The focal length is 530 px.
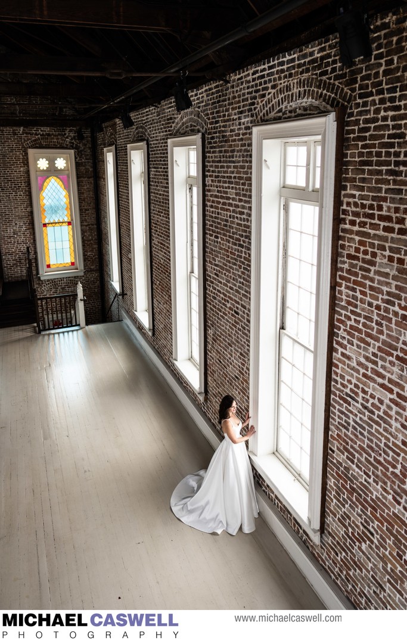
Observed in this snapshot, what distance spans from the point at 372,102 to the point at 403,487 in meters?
2.46

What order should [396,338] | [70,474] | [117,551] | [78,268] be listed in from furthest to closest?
[78,268] > [70,474] > [117,551] > [396,338]

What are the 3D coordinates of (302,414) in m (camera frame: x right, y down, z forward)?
(0.95, 0.90, 5.08)

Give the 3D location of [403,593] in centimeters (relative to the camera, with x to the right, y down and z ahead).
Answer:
(133, 182, 353)

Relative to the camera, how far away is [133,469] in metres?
6.77

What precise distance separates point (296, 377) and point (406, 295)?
6.77ft

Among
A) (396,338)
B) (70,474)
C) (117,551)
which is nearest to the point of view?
(396,338)

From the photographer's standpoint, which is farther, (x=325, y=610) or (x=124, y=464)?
(x=124, y=464)

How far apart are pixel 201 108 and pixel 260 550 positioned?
5.05m

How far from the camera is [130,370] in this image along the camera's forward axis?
9820 mm

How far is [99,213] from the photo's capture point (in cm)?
1515

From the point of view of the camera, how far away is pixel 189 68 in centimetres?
596

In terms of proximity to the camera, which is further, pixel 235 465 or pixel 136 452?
pixel 136 452

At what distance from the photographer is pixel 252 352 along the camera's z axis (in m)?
5.48

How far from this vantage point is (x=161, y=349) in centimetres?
963

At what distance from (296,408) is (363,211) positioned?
2326 mm

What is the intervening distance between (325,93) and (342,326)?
1682mm

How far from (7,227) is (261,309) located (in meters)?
11.2

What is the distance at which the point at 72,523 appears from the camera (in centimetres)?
580

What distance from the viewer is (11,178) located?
14125 millimetres

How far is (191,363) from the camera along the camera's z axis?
848 centimetres

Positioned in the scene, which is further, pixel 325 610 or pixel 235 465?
pixel 235 465

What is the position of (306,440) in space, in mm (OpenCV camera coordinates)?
(992, 1156, 5086)
